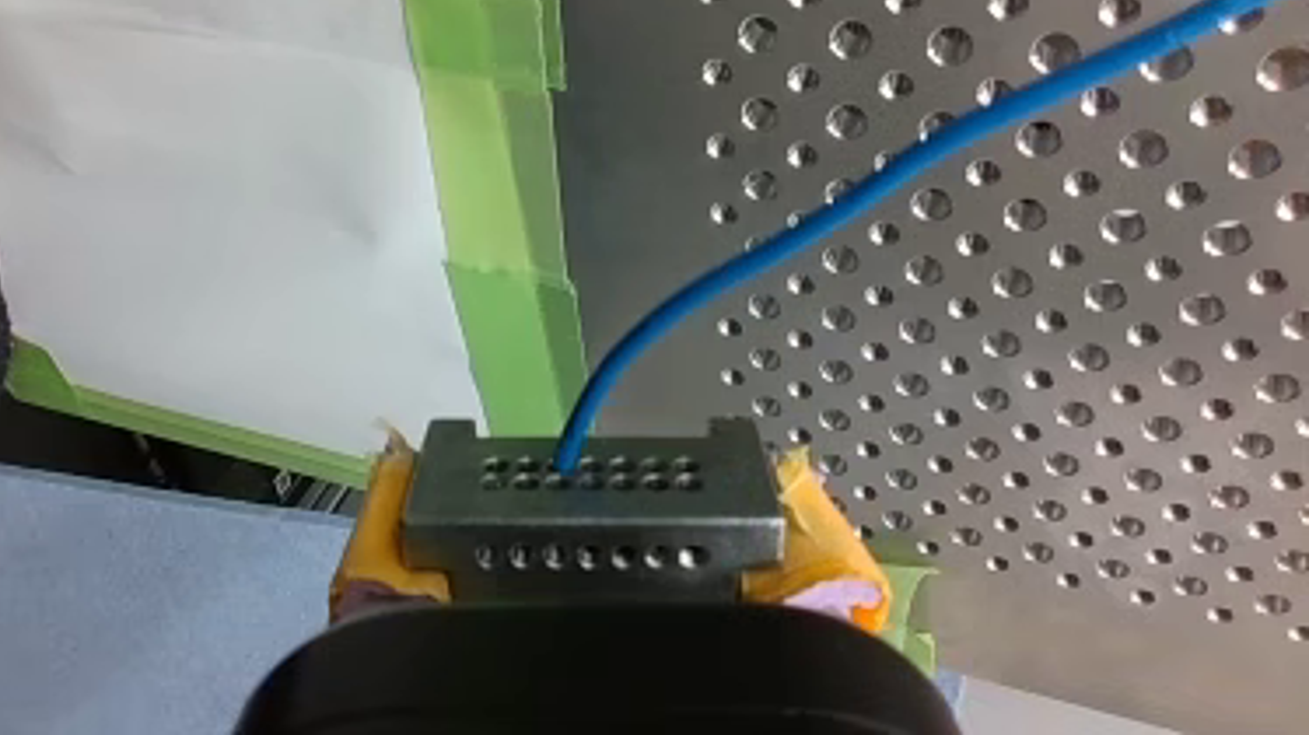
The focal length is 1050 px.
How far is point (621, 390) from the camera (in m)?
0.34
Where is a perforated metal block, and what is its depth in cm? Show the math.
Location: (642, 530)
Edge pixels: (407, 511), (778, 511)
Size in pixels = 778 - 407 = 371 px
Actual size ~ 3.8 cm
Distance = focal length * actual size / size in pixels = 1050 * 3.8 / 371 = 10.8 cm
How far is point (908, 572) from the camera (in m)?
0.35
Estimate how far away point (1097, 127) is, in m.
0.22
